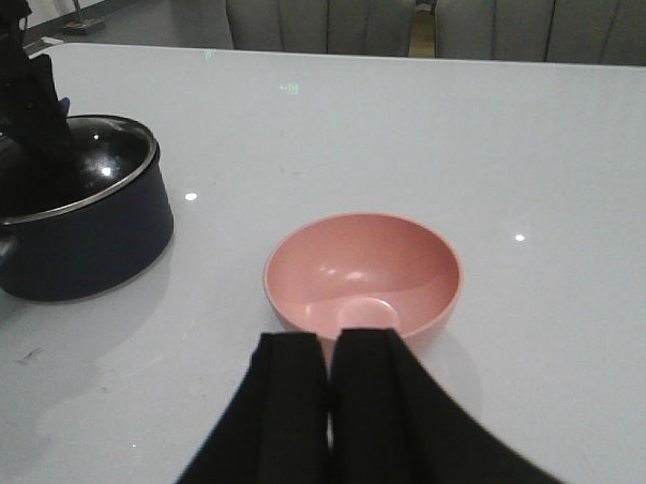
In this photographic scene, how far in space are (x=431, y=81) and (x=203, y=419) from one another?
60.6cm

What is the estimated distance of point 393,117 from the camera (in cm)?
68.9

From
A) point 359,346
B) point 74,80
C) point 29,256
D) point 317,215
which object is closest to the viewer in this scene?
point 359,346

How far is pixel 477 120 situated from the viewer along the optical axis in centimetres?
66.5

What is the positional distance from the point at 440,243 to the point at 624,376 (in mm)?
143

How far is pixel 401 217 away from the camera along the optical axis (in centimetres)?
40.5

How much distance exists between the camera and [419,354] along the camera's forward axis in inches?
14.61

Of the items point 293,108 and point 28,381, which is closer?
point 28,381

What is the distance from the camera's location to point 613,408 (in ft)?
1.086

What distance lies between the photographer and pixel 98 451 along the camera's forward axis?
12.89 inches

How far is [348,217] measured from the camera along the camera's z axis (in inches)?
16.18

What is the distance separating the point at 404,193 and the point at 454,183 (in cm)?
5.5

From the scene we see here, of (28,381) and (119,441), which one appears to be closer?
(119,441)

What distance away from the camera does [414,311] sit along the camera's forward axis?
14.97 inches

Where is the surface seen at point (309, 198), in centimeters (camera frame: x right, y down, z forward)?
(-1.4, -4.5, 54.1)

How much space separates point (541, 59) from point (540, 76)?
1.552ft

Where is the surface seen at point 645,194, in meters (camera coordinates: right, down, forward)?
(0.308, -0.046, 0.511)

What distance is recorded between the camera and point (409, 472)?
0.073m

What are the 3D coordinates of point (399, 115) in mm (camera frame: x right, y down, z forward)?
(100, -167, 691)

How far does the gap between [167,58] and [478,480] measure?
99.2cm

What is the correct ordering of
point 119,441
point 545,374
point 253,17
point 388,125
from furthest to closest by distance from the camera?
point 253,17, point 388,125, point 545,374, point 119,441

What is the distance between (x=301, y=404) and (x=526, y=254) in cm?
40.6
